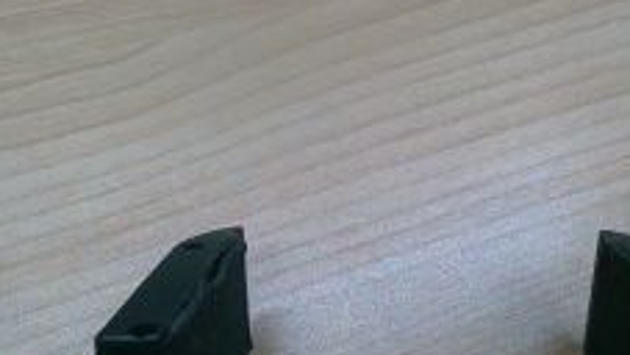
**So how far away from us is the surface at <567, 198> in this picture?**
12 cm

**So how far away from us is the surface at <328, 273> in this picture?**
12 cm

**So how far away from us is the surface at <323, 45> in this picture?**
15 cm

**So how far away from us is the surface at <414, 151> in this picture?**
13 cm

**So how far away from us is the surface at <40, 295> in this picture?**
12 cm

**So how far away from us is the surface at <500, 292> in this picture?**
11 cm

